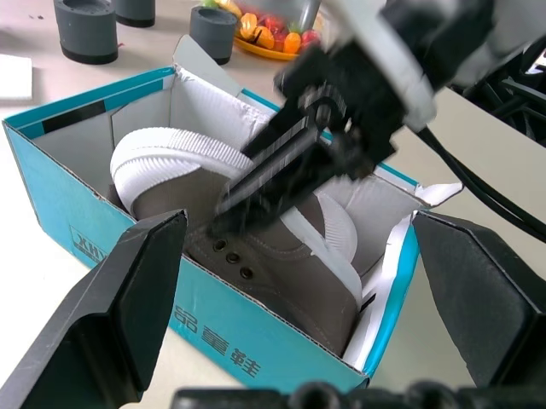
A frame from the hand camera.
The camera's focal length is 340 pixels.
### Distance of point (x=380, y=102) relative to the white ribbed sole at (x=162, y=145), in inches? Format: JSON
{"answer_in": 3.8}

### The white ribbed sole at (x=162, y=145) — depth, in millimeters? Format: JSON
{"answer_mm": 156}

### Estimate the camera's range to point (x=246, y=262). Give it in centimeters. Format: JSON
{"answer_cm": 18.1}

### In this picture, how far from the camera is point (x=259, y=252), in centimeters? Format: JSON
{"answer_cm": 17.5}

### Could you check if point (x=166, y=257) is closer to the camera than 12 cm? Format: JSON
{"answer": true}

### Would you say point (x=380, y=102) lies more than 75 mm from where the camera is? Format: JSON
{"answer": true}

